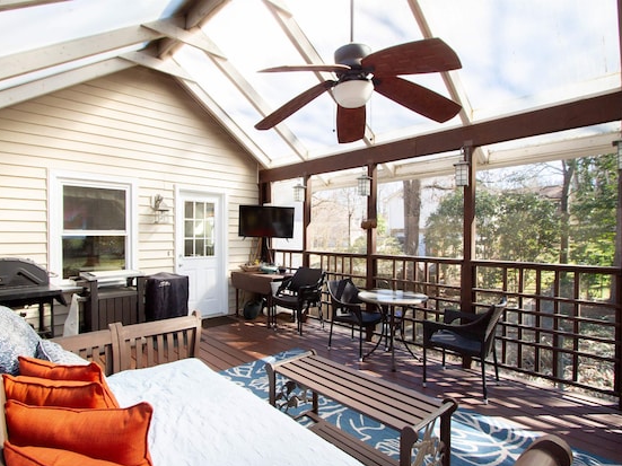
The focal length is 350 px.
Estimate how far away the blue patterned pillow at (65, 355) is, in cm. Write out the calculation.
Edges: (38, 345), (89, 362)
Actual size ≈ 27.3 cm
Size in the image = √((89 − 38)² + (362 − 345)²) = 54 px
Depth = focal length × actual size ÷ size in the image = 350 × 27.3 ÷ 54 = 176.9 cm
